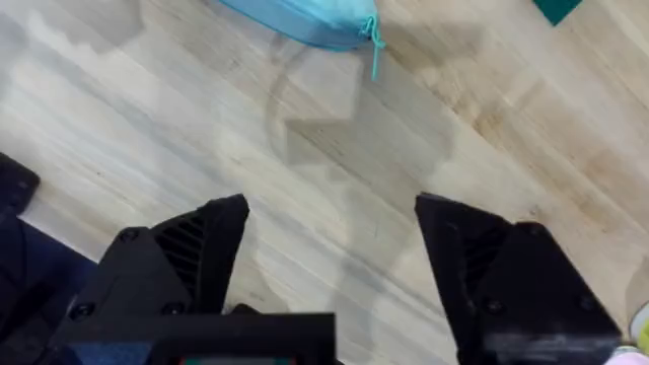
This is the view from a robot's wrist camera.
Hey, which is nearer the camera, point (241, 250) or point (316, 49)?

point (316, 49)

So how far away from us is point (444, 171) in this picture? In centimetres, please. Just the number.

46.3

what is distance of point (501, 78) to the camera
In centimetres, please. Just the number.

42.4

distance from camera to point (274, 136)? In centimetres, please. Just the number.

44.7

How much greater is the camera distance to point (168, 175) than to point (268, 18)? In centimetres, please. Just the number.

10.4

